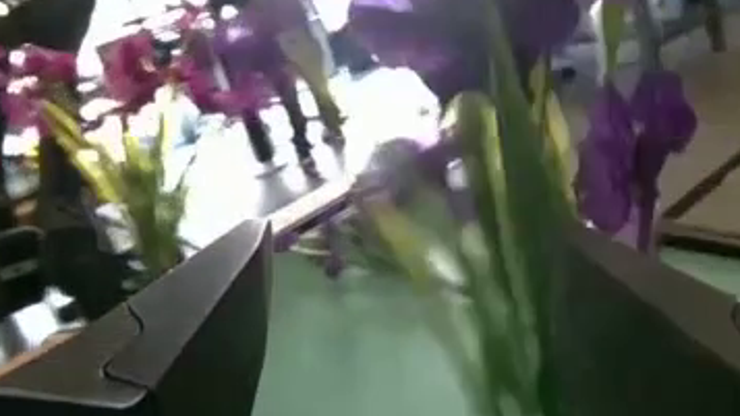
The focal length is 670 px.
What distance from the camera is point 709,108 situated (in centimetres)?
296.0

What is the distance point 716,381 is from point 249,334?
0.179 feet

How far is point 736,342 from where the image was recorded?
0.07m

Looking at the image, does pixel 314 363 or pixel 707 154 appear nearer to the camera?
pixel 314 363

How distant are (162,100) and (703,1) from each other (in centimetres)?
376.0

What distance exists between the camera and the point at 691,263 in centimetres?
53.9

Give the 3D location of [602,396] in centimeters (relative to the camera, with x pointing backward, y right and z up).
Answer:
(-8.9, 3.0, -2.4)

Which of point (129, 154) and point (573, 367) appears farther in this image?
point (129, 154)

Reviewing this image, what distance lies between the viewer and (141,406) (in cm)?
5.8

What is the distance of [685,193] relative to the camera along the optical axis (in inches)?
94.36

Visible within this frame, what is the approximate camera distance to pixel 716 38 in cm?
357.0

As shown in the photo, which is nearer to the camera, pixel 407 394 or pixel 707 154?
pixel 407 394

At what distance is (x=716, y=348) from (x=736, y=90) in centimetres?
344.1

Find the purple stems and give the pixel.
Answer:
[506, 332]

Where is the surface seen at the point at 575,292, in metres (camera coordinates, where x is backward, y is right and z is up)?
(-0.094, 0.028, -0.011)

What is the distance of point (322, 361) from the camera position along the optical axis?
59.3 cm

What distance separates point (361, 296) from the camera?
67.0cm

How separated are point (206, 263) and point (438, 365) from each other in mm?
470
